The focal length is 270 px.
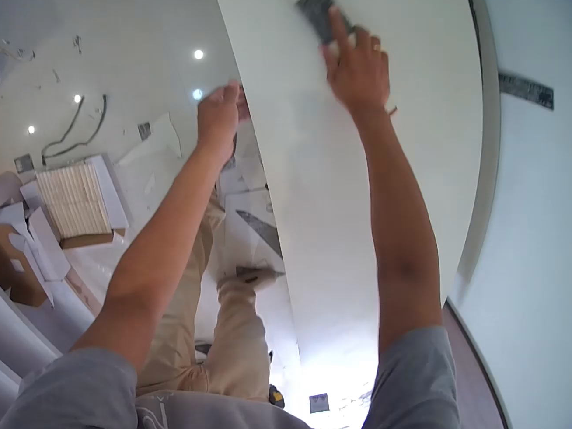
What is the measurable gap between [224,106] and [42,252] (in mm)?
958

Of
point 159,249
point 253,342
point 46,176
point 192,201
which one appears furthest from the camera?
point 46,176

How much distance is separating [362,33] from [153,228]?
15.38 inches

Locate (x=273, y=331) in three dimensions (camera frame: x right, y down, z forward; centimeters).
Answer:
(-4.9, 61.5, 133.4)

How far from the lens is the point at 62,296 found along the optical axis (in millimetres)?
878

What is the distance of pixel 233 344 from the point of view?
57.9 centimetres

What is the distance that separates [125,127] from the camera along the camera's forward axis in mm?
752

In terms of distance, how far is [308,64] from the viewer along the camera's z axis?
13.69 inches

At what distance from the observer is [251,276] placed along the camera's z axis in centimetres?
110.2

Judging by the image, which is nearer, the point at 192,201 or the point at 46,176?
the point at 192,201

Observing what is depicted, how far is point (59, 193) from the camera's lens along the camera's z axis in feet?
2.484

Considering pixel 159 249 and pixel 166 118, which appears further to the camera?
pixel 166 118

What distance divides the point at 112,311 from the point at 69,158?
834 millimetres

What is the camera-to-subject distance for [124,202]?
85.4 cm

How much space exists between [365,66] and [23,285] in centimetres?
136.5

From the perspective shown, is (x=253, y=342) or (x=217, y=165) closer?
(x=217, y=165)

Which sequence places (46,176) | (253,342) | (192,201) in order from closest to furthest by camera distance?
(192,201) → (253,342) → (46,176)

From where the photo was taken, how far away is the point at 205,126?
33.6 centimetres

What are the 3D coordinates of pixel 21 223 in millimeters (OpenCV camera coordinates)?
(-945, 25, 617)

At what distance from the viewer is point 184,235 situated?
0.311 meters

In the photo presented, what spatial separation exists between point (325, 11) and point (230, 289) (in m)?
0.942

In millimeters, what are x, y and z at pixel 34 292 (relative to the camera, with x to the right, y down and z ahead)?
(-1053, 340, 732)

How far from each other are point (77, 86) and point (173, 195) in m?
0.771
